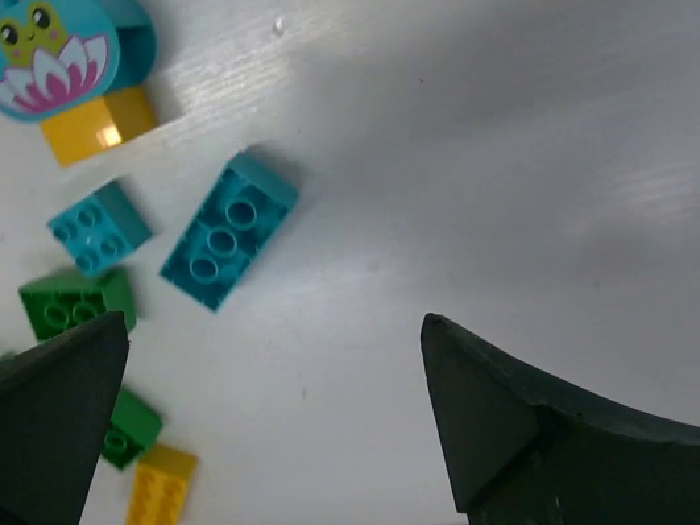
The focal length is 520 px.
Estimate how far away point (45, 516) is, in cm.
10.3
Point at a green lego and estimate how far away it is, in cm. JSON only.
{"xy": [59, 301], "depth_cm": 24.9}
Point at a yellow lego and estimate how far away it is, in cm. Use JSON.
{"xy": [165, 470], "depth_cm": 29.5}
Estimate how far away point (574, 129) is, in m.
0.193
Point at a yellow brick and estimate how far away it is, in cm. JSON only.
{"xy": [98, 125], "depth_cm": 19.5}
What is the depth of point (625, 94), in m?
0.185
